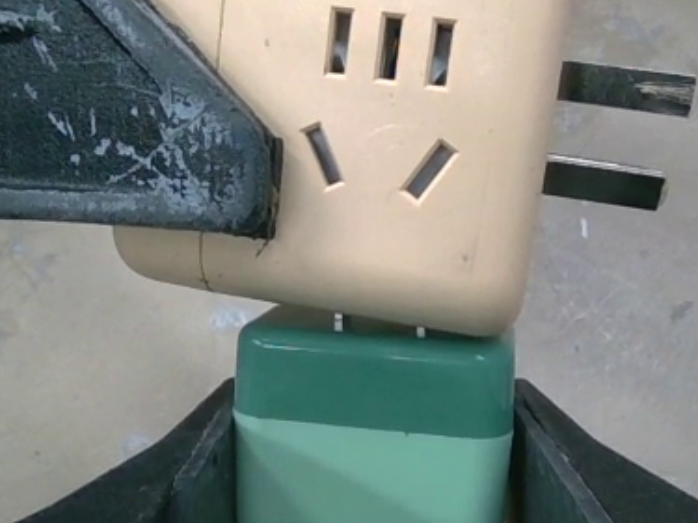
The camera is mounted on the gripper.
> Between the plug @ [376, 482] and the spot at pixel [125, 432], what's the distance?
27.0 cm.
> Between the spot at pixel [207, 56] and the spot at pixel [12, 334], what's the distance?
34.5 cm.
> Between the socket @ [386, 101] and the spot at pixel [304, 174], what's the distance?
1.4 cm.
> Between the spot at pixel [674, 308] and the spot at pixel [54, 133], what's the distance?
26.5 cm.
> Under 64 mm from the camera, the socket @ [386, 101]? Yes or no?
No.
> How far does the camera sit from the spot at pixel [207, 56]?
10.1 cm.
